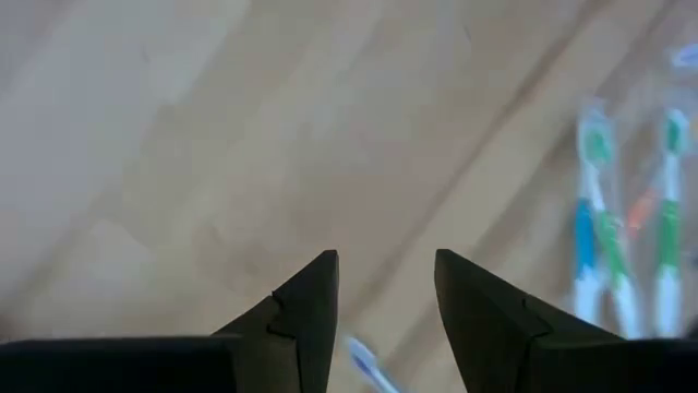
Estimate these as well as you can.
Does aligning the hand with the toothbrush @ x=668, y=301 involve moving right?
yes
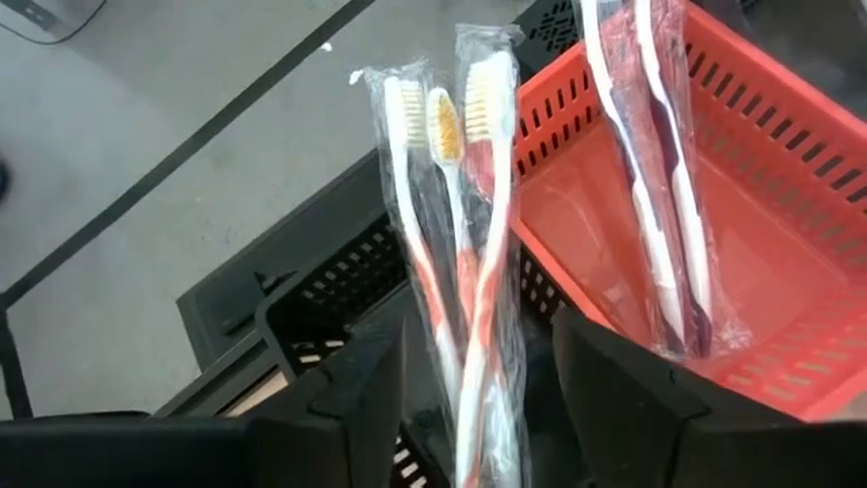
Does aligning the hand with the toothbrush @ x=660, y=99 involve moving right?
yes
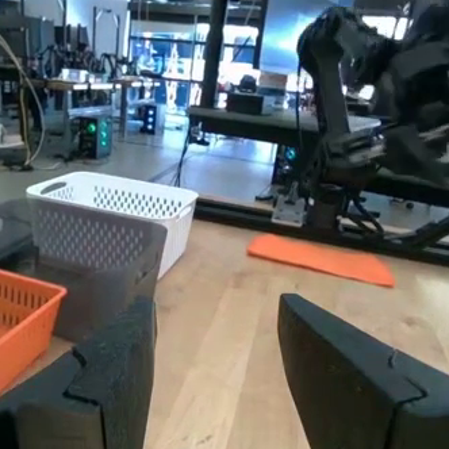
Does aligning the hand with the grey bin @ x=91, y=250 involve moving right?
no
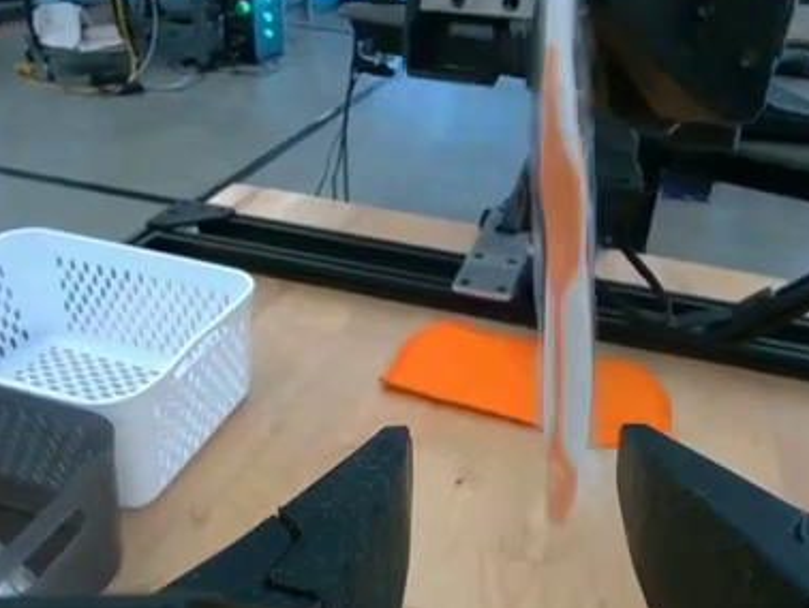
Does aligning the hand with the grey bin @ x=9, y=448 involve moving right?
no
